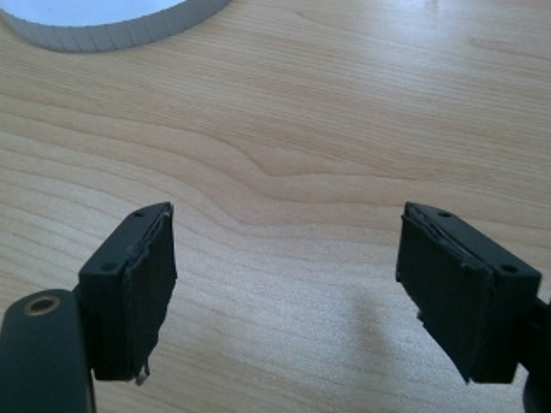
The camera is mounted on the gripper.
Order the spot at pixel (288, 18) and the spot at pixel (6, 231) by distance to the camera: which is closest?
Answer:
The spot at pixel (6, 231) is nearer.
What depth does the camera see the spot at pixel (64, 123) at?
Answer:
Maybe 6.9 in.
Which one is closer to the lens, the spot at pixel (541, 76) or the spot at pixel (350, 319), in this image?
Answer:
I'd say the spot at pixel (350, 319).
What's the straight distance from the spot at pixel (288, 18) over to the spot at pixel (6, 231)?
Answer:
It's about 7.0 in.
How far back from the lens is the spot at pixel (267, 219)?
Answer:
Somewhere near 5.8 in.
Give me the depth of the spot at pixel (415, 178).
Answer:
Roughly 6.1 in from the viewpoint.
